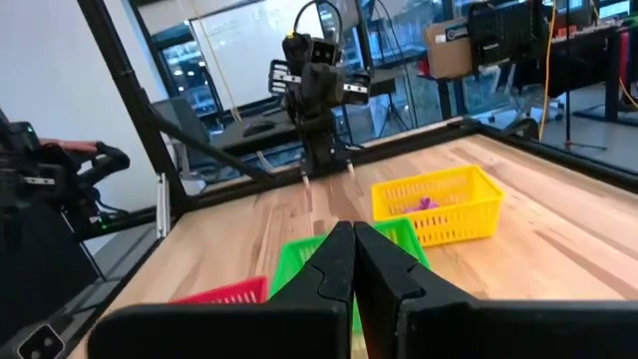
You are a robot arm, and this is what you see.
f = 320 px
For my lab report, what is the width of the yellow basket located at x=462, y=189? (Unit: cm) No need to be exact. 16
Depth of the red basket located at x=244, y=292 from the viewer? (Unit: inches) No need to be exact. 14
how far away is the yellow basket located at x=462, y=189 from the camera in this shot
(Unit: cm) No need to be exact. 46
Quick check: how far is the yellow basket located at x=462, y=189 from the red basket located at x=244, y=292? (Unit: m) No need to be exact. 0.33
